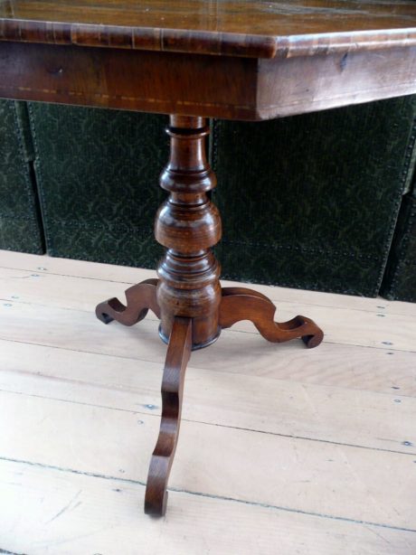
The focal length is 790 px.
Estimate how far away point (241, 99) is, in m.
0.990
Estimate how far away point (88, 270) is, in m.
1.873
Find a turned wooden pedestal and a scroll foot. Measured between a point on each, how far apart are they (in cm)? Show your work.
Turned wooden pedestal: pixel (192, 289), depth ~ 141.4 cm
Scroll foot: pixel (168, 416), depth ~ 130.0 cm
Gap in the image plane ~ 20.9 cm
Depth gap = 141.4 - 130.0 = 11.4 cm
Total distance = sqrt(gap in the image plane**2 + depth gap**2) = sqrt(20.9**2 + 11.4**2) = 23.8 cm
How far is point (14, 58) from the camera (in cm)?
103.6
